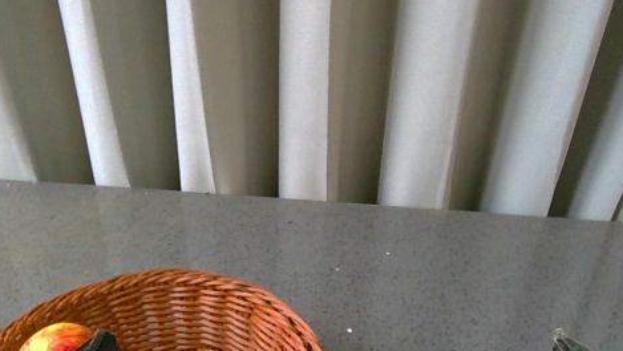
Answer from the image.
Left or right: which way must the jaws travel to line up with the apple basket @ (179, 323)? left
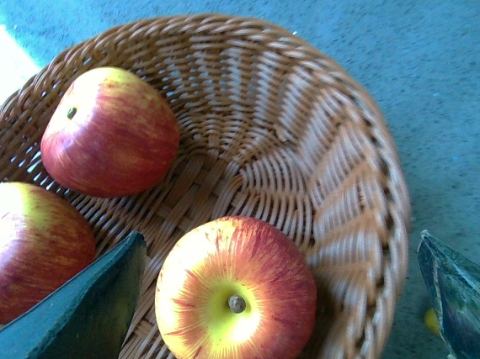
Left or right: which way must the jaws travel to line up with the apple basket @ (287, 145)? right
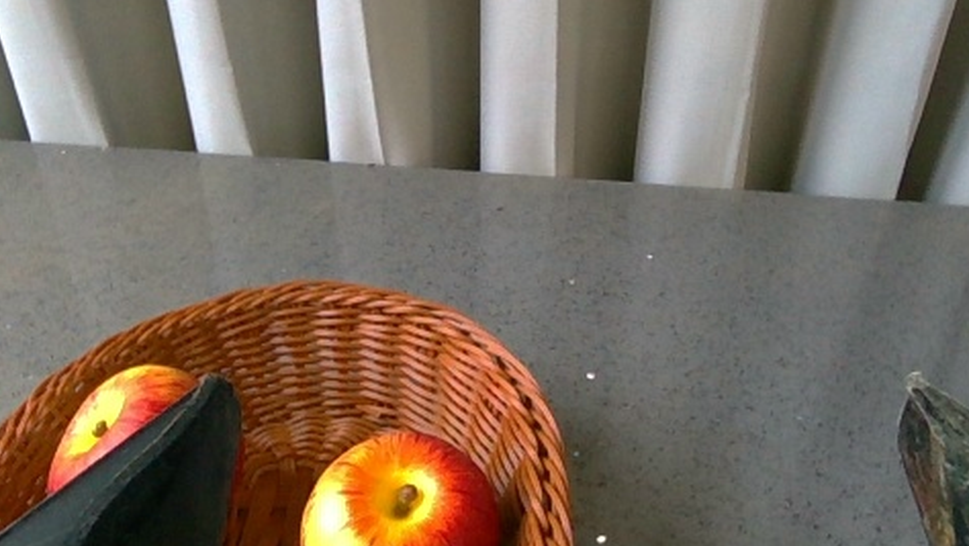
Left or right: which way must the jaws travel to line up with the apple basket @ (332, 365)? left
